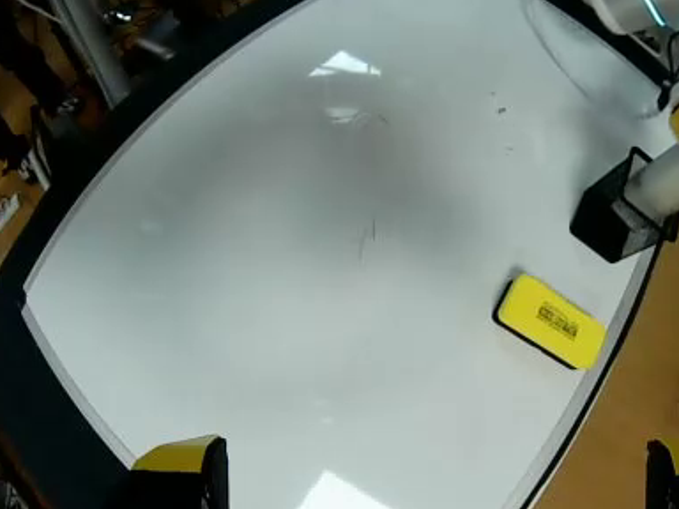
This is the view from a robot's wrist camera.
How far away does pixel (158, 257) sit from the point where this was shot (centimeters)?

I'd estimate 35.4 cm.

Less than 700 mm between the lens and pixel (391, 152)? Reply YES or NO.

YES.

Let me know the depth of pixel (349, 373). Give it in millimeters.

Pixel (349, 373) sits about 313 mm away.

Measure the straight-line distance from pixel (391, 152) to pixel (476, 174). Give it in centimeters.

Somewhere around 9.2 cm.

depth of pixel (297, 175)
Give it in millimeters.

The camera is 373 mm from pixel (297, 175).

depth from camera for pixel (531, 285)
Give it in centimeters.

Pixel (531, 285) sits about 30.4 cm away.

